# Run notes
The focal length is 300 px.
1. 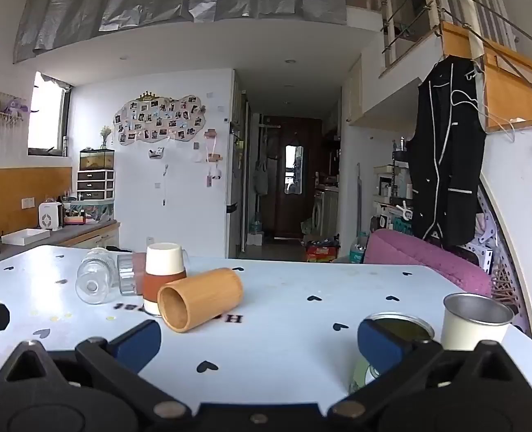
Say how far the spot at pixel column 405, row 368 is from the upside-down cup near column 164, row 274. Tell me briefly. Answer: About 15.6 in apart.
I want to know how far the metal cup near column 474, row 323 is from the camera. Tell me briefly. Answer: 8.3 in.
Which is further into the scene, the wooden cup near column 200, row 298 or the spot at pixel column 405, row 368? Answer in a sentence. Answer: The wooden cup near column 200, row 298 is further.
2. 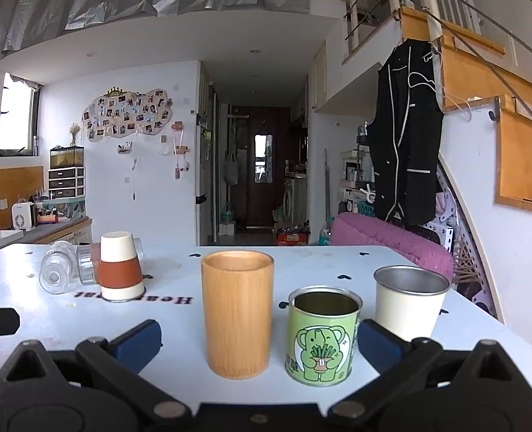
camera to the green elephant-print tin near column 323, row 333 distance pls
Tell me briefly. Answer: Approximately 9.7 in.
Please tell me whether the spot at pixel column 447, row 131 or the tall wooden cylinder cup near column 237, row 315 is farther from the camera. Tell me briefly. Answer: Looks like the spot at pixel column 447, row 131.
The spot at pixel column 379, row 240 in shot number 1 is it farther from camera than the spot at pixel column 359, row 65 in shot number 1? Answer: No.
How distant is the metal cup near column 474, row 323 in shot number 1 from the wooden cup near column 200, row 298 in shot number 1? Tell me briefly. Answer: Looks like 12.5 in.
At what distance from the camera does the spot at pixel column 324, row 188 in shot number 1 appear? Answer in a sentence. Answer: The depth is 147.6 in.
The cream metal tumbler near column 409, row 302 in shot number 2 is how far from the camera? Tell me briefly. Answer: Roughly 9.5 in.
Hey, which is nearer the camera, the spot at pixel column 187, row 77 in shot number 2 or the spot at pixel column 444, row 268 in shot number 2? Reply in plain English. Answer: Looks like the spot at pixel column 444, row 268 in shot number 2.
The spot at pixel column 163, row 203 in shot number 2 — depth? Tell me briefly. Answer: Roughly 100.5 in from the viewpoint.
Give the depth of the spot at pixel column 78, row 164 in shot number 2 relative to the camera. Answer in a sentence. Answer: That's 93.4 in.
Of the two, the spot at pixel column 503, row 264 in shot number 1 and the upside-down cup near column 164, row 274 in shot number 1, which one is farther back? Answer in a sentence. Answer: The spot at pixel column 503, row 264 in shot number 1 is farther.
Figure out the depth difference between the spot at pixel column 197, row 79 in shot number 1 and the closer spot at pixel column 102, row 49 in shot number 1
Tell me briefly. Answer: Approximately 27.9 in.
